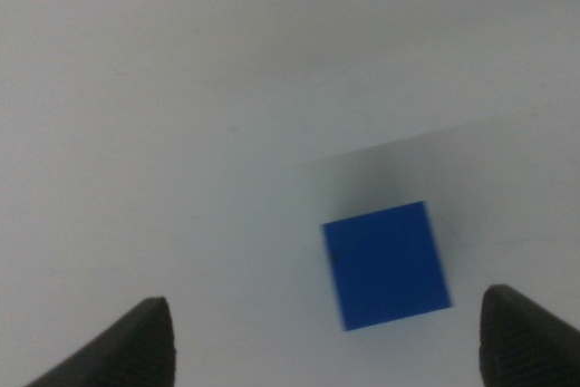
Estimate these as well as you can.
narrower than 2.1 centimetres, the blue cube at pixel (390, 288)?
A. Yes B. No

B.

